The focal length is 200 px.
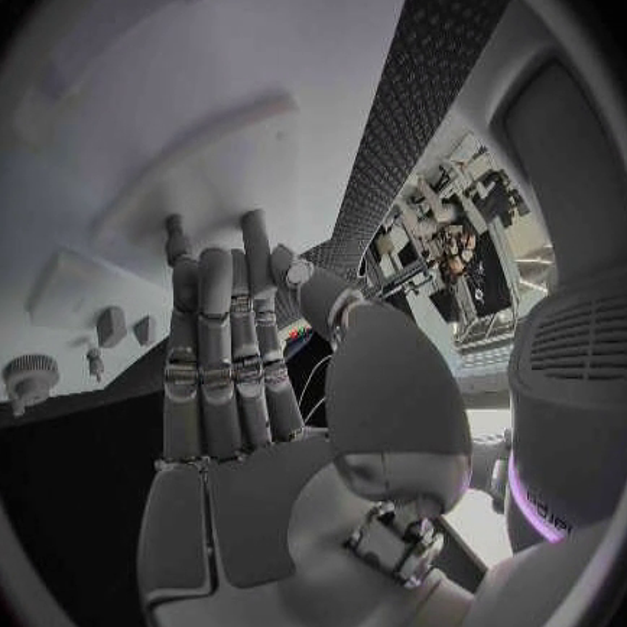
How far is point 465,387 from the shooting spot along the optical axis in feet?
8.356

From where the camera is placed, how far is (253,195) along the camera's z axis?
4.10 inches

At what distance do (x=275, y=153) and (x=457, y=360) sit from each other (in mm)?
3842

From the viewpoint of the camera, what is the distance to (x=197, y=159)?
2.54 inches

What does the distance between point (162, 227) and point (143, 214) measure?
0.043ft

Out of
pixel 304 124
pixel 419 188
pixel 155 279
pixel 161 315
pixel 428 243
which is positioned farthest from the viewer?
pixel 428 243

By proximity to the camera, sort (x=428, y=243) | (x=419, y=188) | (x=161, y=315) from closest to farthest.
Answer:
1. (x=161, y=315)
2. (x=419, y=188)
3. (x=428, y=243)

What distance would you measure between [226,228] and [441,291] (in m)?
3.224

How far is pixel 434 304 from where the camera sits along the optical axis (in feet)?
9.134

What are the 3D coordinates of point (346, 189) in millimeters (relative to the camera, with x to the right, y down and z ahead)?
(30, -91, 164)

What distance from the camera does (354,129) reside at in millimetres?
100

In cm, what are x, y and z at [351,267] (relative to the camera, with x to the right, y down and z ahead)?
(9.0, -8.6, 44.6)

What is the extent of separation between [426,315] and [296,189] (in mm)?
3378

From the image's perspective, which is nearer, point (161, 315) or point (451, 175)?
point (161, 315)

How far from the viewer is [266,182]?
4.01 inches

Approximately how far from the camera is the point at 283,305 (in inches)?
15.33

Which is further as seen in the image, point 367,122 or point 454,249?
point 454,249

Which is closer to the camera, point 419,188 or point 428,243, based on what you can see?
point 419,188

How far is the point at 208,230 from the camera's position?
0.104m

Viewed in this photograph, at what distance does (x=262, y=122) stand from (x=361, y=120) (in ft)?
0.213

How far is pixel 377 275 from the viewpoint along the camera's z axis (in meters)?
1.109

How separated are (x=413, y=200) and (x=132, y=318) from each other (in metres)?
2.813

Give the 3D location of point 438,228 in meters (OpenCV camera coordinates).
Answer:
(1.490, -0.819, 1.969)
